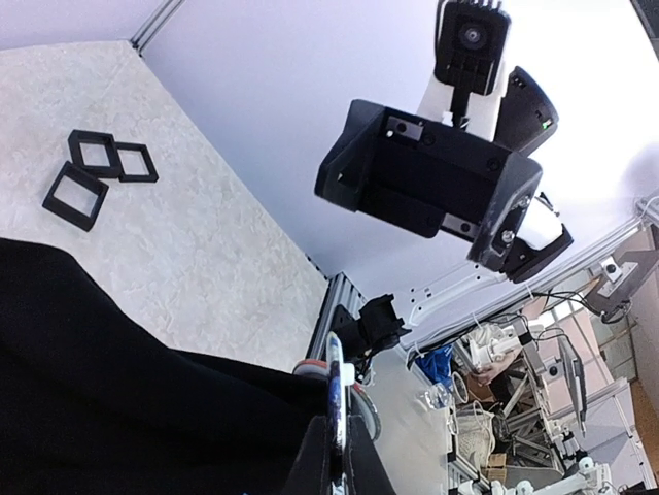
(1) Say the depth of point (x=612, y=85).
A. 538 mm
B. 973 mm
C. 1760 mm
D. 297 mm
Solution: A. 538 mm
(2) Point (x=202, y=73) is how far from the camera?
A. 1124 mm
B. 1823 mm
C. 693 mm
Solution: C. 693 mm
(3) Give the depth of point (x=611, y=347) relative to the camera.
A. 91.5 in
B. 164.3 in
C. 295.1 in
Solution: B. 164.3 in
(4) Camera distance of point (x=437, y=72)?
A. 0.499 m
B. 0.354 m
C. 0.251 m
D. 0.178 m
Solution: D. 0.178 m
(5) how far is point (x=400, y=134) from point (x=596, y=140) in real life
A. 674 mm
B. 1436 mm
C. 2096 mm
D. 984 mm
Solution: A. 674 mm
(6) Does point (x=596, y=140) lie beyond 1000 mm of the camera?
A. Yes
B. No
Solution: B. No
